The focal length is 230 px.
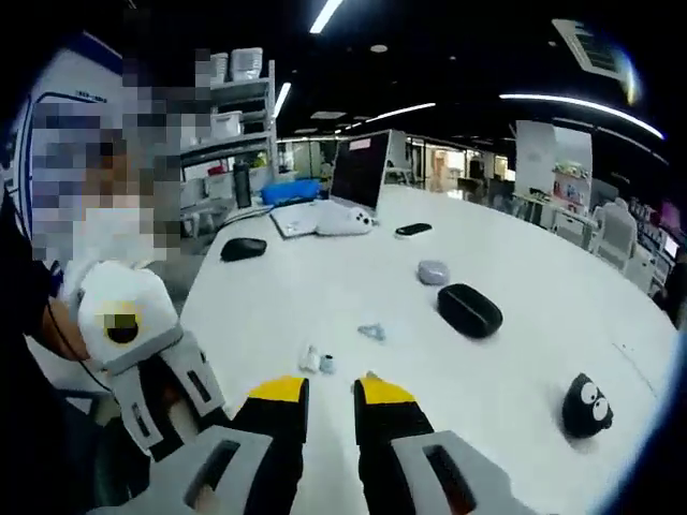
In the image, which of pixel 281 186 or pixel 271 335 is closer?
pixel 271 335

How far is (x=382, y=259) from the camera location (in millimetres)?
400

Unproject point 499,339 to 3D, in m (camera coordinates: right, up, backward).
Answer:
(0.189, -0.079, -0.202)

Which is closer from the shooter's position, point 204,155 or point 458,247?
point 458,247

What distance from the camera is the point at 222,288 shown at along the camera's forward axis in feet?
1.09

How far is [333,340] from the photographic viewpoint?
229mm

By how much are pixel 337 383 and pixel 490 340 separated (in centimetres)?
17.5

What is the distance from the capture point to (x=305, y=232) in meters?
0.53

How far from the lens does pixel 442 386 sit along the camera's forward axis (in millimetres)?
165

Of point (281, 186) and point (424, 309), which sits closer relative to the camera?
point (424, 309)

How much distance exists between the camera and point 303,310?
0.28 metres

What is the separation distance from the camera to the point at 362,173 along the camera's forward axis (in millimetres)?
618

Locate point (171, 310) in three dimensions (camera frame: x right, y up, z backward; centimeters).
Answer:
(-9.9, -2.4, -11.0)

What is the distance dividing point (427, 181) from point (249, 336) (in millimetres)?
6147

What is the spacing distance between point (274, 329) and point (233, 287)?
0.13 m

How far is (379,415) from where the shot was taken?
7.8 cm

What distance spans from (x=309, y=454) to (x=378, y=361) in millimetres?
109

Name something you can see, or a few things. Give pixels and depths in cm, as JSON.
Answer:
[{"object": "black oval case", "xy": [469, 309], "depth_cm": 22.1}, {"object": "white table", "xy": [515, 365], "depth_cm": 16.5}, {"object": "mouse", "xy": [244, 248], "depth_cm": 42.6}, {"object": "grey pebble-shaped case", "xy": [433, 273], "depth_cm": 31.2}, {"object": "phone", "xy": [413, 229], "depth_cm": 51.3}, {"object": "laptop", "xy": [359, 174], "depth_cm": 63.7}]
